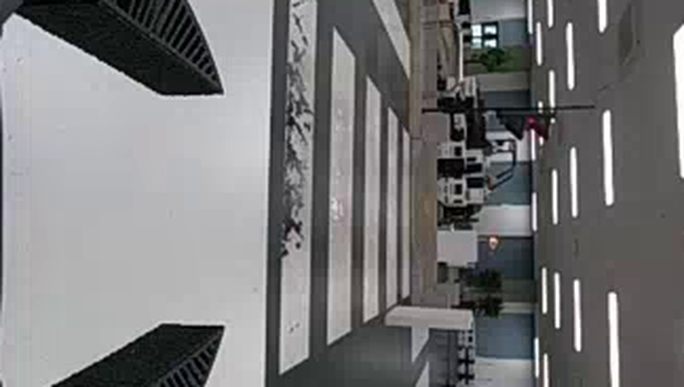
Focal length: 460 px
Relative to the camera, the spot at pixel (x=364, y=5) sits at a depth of 425cm.
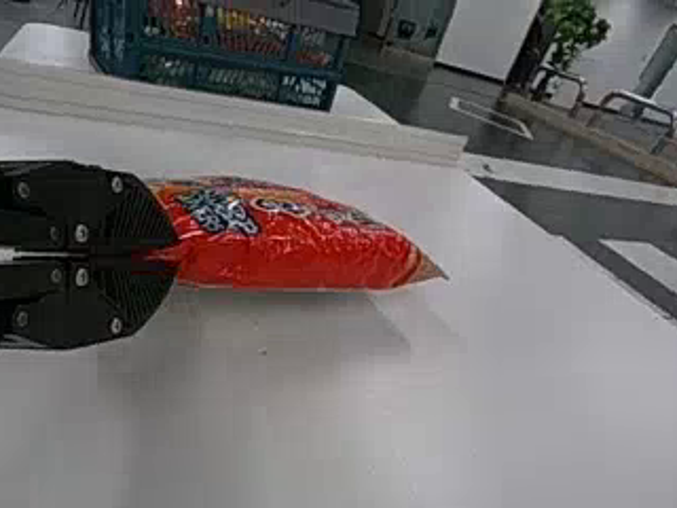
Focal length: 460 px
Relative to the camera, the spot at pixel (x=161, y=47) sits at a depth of 49cm.
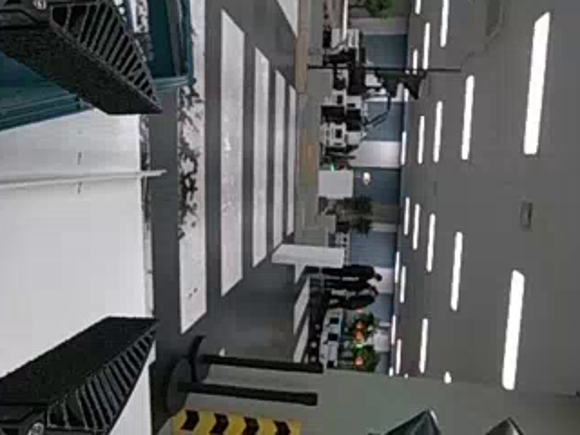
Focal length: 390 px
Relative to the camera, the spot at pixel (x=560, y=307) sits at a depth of 302cm.
